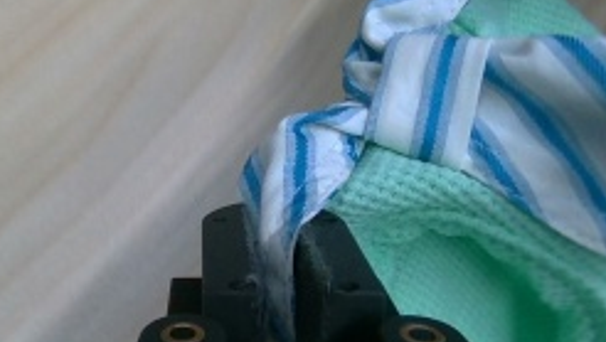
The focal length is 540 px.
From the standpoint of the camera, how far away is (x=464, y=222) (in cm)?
10.0

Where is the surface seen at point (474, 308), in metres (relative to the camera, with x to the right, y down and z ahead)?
(0.035, 0.029, 0.114)

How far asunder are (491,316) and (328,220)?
4.8 centimetres

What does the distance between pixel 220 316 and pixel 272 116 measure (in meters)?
0.106

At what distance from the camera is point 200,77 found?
0.175 m

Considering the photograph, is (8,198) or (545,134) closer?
(545,134)

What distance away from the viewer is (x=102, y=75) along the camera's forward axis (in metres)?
0.168

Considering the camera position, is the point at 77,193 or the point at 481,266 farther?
the point at 77,193

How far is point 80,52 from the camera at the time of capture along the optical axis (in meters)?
0.170

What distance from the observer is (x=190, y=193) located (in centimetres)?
15.5

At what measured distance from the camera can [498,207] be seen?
98 millimetres

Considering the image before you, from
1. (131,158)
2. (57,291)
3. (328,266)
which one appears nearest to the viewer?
(328,266)

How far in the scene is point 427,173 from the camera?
3.73 inches

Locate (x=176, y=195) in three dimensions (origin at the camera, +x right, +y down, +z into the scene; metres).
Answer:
(-0.037, 0.007, 0.154)

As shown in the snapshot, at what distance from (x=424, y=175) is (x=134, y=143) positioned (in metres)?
0.097

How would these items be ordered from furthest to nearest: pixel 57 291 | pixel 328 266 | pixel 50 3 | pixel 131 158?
pixel 50 3
pixel 131 158
pixel 57 291
pixel 328 266

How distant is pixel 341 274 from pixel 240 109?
105 millimetres

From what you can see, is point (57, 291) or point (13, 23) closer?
point (57, 291)

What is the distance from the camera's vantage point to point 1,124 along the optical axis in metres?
0.153

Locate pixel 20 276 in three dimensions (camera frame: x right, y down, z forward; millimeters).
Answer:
(-76, 28, 133)

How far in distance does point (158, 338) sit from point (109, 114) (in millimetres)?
111

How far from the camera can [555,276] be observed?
0.349 feet

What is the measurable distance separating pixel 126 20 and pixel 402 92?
12.2 centimetres
